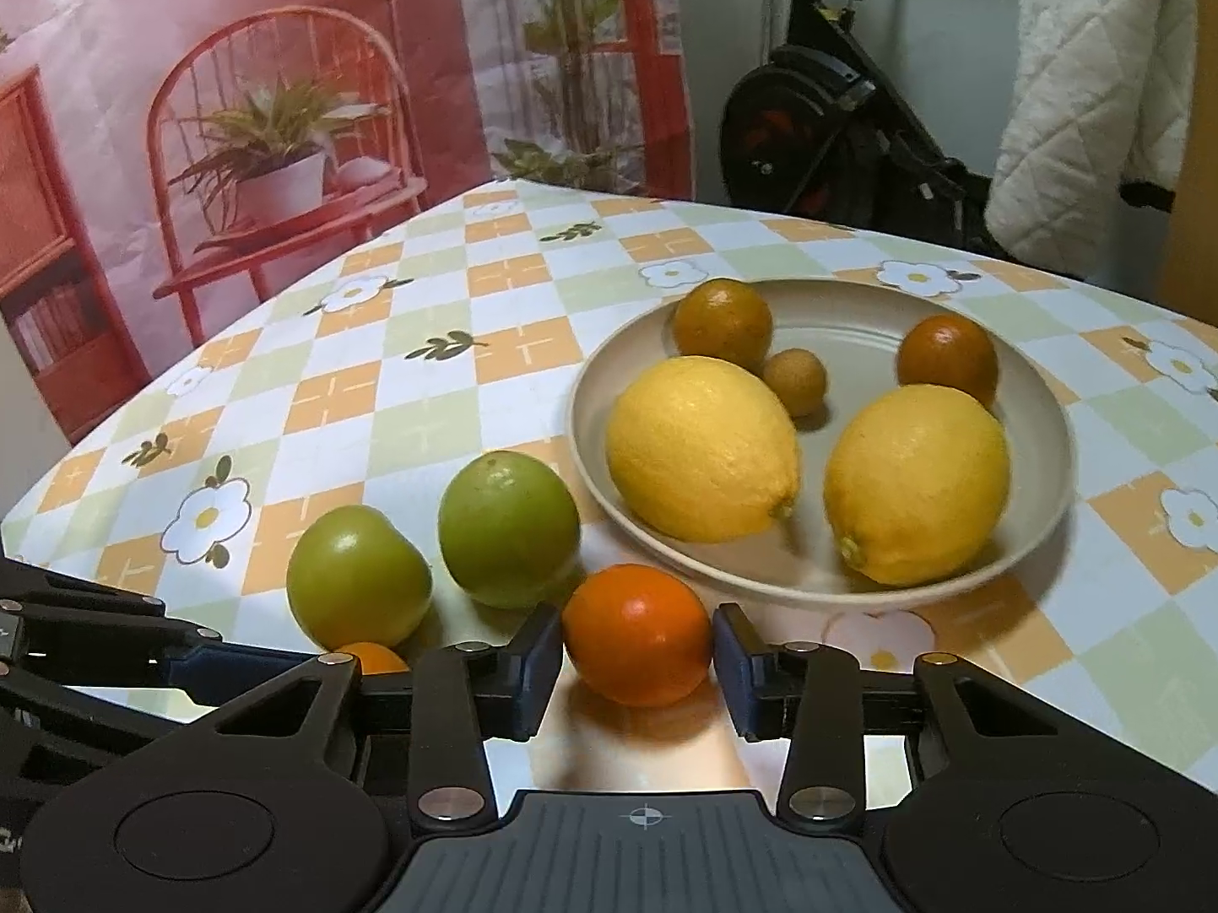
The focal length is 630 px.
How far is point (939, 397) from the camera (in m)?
0.171
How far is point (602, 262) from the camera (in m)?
0.408
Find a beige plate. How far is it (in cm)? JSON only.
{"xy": [852, 325], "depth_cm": 29.0}
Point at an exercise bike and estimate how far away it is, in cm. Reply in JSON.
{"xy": [819, 138], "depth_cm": 106.7}
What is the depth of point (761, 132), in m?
1.204
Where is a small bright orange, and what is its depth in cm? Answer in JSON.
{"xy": [636, 629], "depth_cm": 13.4}
